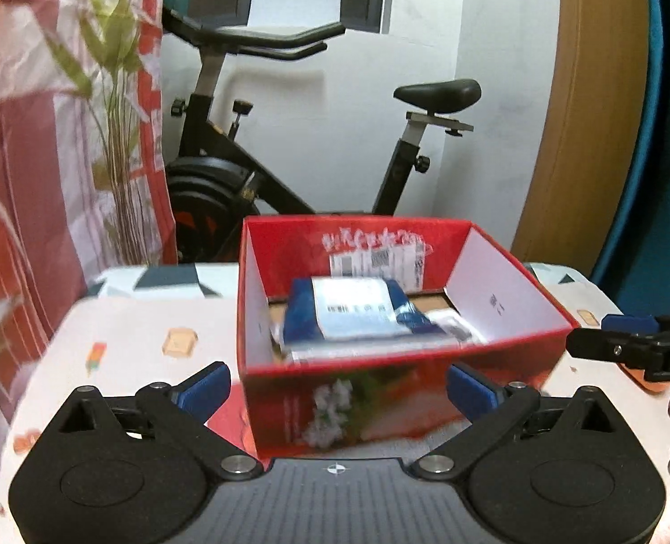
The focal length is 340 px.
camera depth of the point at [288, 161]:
1.122 m
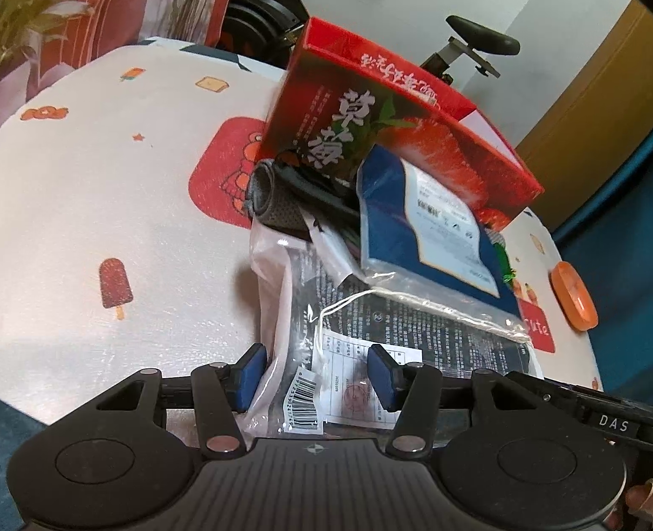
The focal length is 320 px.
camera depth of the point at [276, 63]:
0.817 m
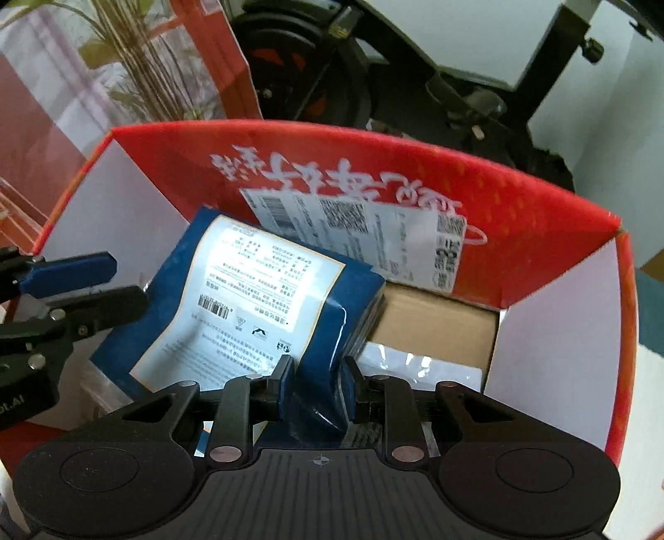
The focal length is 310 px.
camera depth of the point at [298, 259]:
0.179 m
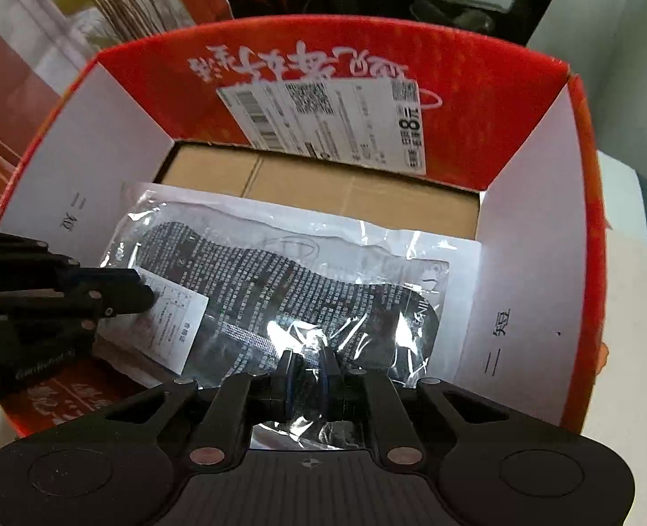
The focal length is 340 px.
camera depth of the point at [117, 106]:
0.207 m
